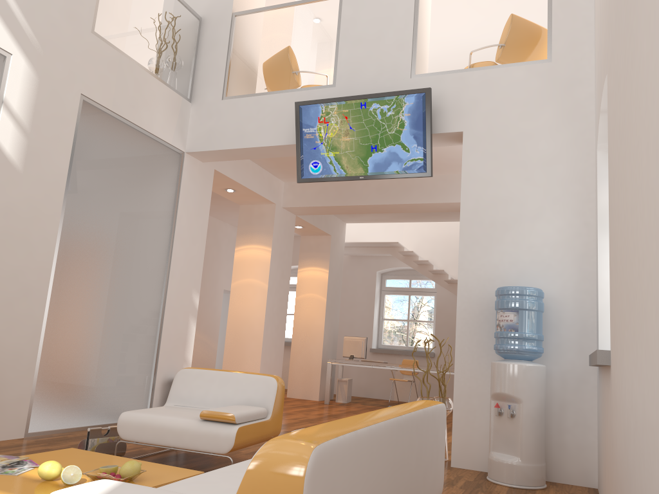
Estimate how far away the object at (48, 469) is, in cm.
279.8
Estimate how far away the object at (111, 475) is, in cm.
286.0
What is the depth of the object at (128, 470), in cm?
290.8
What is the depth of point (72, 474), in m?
2.71
